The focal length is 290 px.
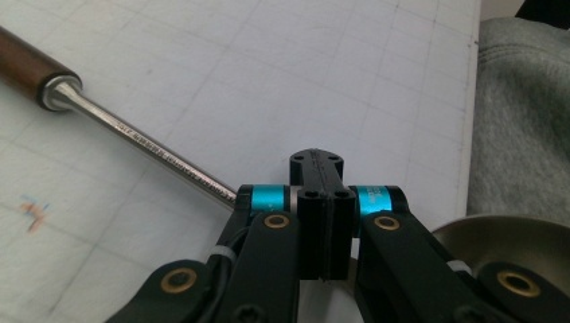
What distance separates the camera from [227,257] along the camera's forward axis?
0.204 ft

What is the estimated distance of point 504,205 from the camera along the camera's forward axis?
0.564ft

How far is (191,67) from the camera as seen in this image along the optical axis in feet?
0.43

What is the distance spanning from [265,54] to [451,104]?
0.10 meters

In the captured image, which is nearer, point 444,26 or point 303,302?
point 303,302

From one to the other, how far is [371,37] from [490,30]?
0.16 metres

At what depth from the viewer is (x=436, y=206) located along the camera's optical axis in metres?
0.12

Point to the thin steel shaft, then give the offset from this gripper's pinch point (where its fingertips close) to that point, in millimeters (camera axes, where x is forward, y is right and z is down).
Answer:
(155, 155), offset (-7, -57, -10)

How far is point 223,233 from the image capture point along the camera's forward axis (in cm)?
7.1

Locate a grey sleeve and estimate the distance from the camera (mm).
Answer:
(522, 115), 190 mm

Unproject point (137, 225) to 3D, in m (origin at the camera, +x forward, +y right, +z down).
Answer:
(0.098, -0.050, 0.022)

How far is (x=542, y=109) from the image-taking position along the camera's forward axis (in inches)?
7.21

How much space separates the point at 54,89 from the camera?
108 millimetres

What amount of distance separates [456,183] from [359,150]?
0.04 metres

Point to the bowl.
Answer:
(511,236)

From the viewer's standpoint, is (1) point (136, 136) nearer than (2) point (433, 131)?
Yes

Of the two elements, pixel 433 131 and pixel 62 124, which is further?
pixel 433 131

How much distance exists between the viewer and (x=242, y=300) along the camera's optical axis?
0.05m

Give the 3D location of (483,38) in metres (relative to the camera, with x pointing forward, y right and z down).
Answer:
(0.235, 0.161, -0.100)
